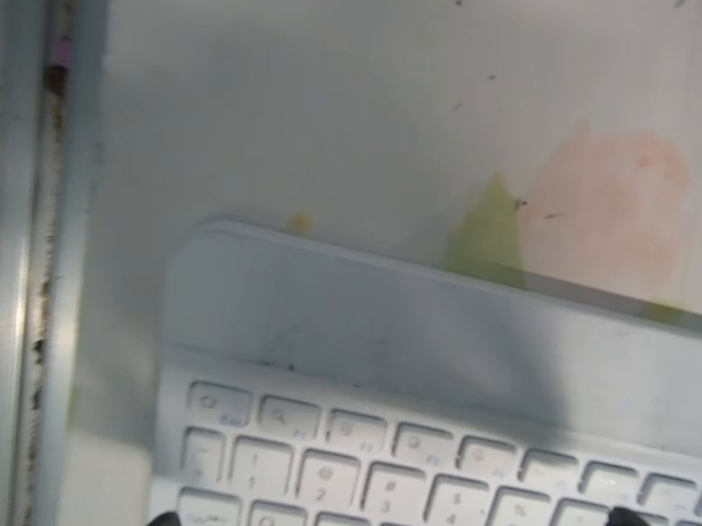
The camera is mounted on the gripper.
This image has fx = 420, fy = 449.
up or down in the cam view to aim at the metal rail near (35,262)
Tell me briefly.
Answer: Needs to go up.
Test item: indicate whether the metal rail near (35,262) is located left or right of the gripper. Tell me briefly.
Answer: Hmm, left.
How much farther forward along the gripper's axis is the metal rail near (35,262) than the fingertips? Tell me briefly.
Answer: Approx. 0.074 m.
